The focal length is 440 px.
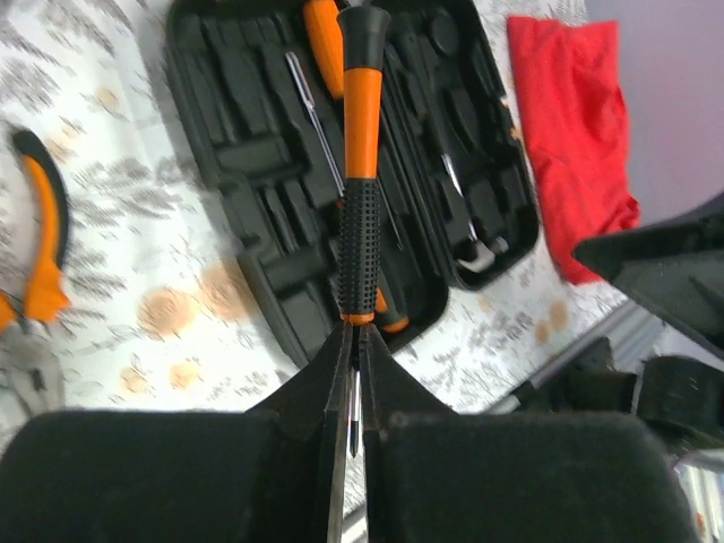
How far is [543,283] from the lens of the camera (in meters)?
0.491

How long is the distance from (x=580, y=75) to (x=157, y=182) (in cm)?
47.3

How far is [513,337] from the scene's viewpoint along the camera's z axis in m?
0.451

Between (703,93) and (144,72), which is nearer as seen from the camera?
(144,72)

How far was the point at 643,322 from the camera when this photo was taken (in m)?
0.641

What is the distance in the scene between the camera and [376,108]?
13.0 cm

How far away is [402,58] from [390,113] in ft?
0.201

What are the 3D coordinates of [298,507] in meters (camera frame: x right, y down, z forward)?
(-0.008, 0.028, 0.053)

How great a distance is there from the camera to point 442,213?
366mm

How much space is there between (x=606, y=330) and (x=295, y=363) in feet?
1.525

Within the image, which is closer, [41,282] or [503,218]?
[41,282]

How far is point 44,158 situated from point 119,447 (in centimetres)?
23.4

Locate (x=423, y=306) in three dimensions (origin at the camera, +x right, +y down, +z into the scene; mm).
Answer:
(47, 23, 350)

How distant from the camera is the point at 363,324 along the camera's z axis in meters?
0.138

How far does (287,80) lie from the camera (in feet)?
0.921

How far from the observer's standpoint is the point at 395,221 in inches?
13.24

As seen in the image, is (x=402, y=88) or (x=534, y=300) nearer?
(x=402, y=88)
